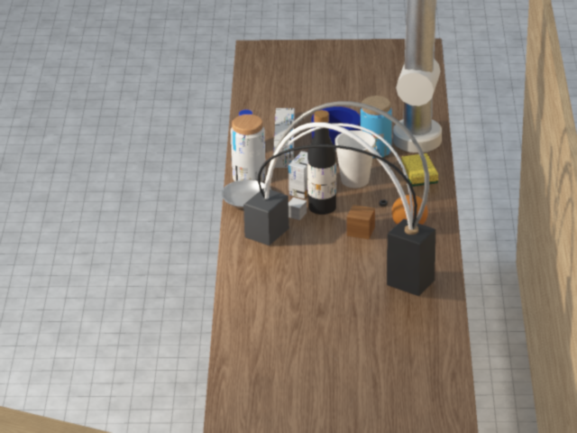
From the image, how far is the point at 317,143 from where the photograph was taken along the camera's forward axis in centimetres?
429.3

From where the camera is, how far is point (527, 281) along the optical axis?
5.05 m

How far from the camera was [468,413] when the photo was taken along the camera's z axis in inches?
149.70

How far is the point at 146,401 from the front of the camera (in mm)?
4930

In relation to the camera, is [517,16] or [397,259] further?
[517,16]

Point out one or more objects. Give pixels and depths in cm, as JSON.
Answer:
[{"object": "jar", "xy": [378, 123], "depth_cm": 450.5}, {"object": "bowl", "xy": [241, 192], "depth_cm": 444.6}]

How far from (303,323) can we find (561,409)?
2.052ft

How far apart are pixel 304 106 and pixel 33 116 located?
1.54 m

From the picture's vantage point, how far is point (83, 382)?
500.0cm

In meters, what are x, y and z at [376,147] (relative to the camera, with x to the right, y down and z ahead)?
(0.194, -0.152, 4.539)

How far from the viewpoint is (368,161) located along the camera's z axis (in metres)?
4.43

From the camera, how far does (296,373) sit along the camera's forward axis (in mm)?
3915

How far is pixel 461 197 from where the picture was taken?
222.98 inches

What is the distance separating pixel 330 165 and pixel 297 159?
0.13 m

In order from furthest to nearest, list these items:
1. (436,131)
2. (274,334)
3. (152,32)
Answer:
(152,32), (436,131), (274,334)

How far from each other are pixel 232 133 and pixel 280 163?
162 mm

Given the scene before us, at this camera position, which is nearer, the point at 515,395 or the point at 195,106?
the point at 515,395

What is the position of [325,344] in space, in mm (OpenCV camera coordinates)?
(73, 248, 3990)
